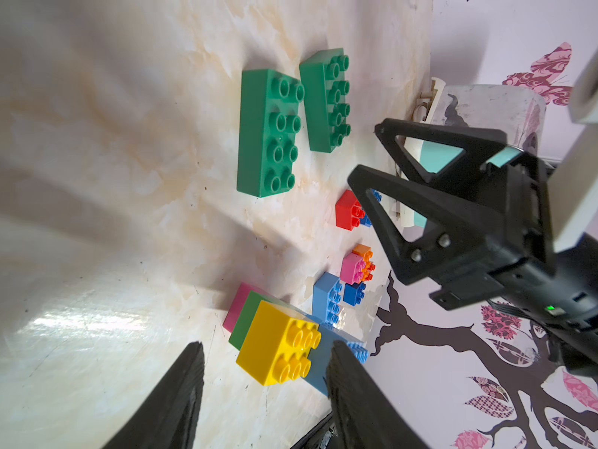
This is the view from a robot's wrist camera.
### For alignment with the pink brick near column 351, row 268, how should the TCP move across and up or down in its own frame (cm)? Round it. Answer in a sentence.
The alignment correction needed for the pink brick near column 351, row 268 in the gripper frame is 12 cm right and 13 cm down.

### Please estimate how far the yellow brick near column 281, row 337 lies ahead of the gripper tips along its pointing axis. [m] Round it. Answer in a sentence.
To be level with the yellow brick near column 281, row 337, the gripper must still advance 0.02 m.

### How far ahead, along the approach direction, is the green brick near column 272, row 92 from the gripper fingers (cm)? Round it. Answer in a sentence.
The approach-axis offset between the TCP and the green brick near column 272, row 92 is 8 cm.

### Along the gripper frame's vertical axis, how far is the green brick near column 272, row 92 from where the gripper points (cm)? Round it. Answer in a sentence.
The gripper's vertical error to the green brick near column 272, row 92, expressed in its own frame, is 8 cm up.

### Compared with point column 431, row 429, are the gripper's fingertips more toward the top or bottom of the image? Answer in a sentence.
The gripper's fingertips are closer to the top edge than point column 431, row 429.

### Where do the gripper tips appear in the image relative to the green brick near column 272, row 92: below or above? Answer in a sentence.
In the image, the gripper tips are below the green brick near column 272, row 92.

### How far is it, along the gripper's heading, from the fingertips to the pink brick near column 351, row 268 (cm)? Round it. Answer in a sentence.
The along-axis distance from the fingertips to the pink brick near column 351, row 268 works out to 21 cm.

